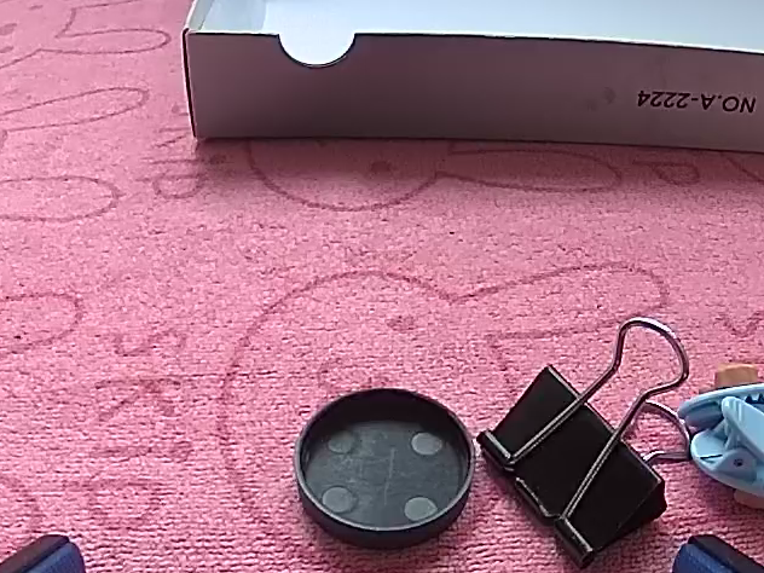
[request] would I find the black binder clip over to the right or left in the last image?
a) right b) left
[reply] a) right
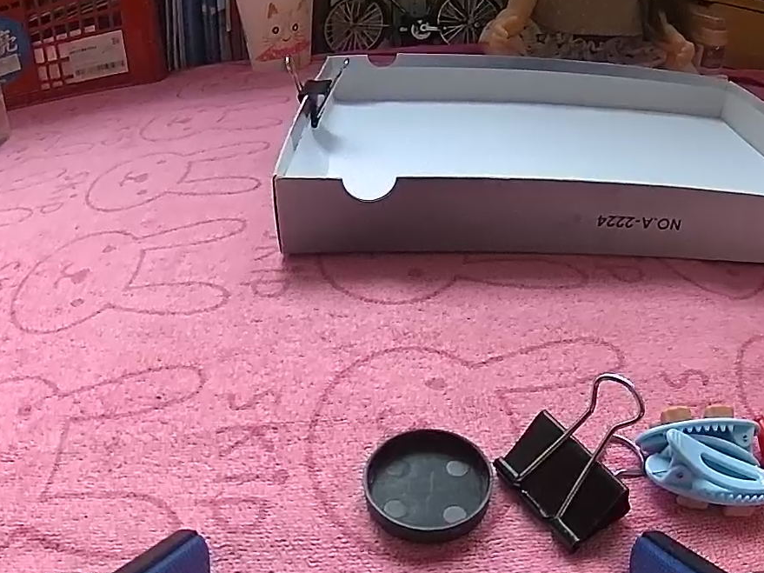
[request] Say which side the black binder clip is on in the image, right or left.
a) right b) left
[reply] a) right
